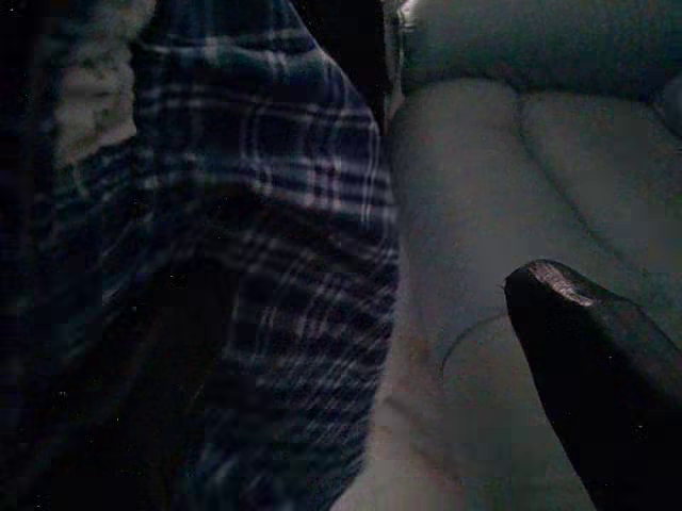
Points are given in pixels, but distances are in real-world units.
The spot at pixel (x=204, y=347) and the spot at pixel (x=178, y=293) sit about 1.1cm from each other.
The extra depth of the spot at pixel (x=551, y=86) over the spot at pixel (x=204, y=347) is 75.8cm.
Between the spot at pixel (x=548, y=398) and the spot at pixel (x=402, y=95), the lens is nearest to the spot at pixel (x=548, y=398).
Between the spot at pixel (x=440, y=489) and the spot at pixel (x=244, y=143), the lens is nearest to the spot at pixel (x=244, y=143).
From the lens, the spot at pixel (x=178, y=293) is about 7.8cm away.
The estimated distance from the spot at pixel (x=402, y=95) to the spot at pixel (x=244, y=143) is 84.2cm.
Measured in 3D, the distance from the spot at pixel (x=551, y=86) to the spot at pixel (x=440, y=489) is 78.5cm.
